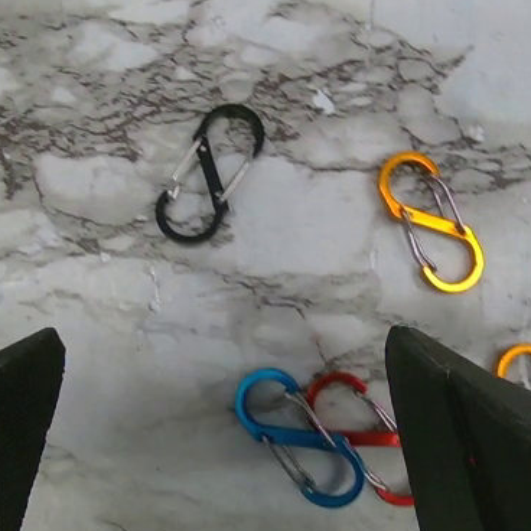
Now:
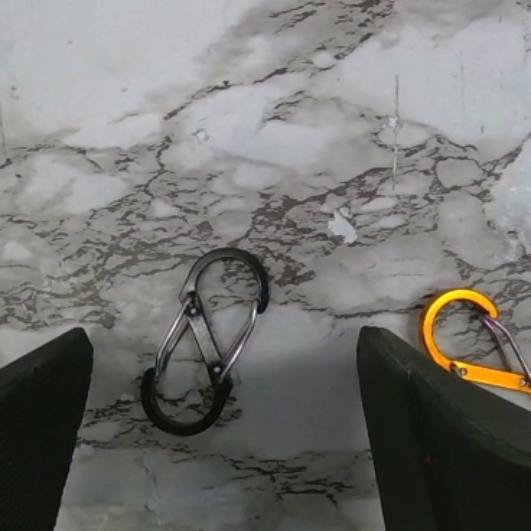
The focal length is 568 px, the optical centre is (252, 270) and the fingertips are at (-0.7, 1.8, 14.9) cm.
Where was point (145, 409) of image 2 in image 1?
[157, 225]
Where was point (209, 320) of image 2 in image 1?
[213, 162]
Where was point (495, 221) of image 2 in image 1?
[441, 109]
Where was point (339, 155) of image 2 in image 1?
[325, 47]
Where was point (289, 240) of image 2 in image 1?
[281, 107]
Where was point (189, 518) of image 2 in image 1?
[184, 319]
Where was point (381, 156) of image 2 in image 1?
[357, 51]
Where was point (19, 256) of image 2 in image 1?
[65, 99]
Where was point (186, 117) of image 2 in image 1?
[208, 6]
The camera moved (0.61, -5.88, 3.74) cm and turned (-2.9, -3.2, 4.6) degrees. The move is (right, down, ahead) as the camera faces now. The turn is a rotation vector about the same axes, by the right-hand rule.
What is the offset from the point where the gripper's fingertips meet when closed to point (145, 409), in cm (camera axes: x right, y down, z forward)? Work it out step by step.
In image 1: (157, 225)
Lens distortion: small
Corrected for the turn = (157, 225) rotated by (2.9, 3.2, -4.6) degrees = (184, 203)
Disparity in y = 203 - 409 = -206 px
Pixels from centre = 203 - 270 = -67 px
Depth = (focal length × move down - pixels from centre × move ahead) / disparity = (568 × (-5.88) - (-67) × 3.74) / (-206) = (-3339.84 - (-250.58)) / (-206) = -3089.26 / (-206) = 15.0 cm
Right of the camera = (x - centre x) × depth / focal length = (145 - 252) × 15.0 / 568 = -2.8 cm
Down from the camera = (y - centre y) × depth / focal length = (409 - 270) × 15.0 / 568 = 3.7 cm
Offset = (right, down, depth) - fingertips = (-2.8, 3.7, 15.0) - (-0.7, 1.8, 14.9) = (-2.1, 1.9, 0.1) cm
Would the fingertips close on that exact spot? maybe
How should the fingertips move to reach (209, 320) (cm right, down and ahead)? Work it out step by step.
In image 1: (213, 162)
Lens distortion: small
Corrected for the turn = (213, 162) rotated by (2.9, 3.2, -4.6) degrees = (235, 135)
Disparity in y = 135 - 320 = -185 px
Pixels from centre = 135 - 270 = -135 px
Depth = (focal length × move down - pixels from centre × move ahead) / disparity = (568 × (-5.88) - (-135) × 3.74) / (-185) = (-3339.84 - (-504.9)) / (-185) = -2834.94 / (-185) = 15.3 cm
Right of the camera = (x - centre x) × depth / focal length = (209 - 252) × 15.3 / 568 = -1.2 cm
Down from the camera = (y - centre y) × depth / focal length = (320 - 270) × 15.3 / 568 = 1.3 cm
Offset = (right, down, depth) - fingertips = (-1.2, 1.3, 15.3) - (-0.7, 1.8, 14.9) = (-0.5, -0.5, 0.4) cm
Would the fingertips close on that exact spot? maybe
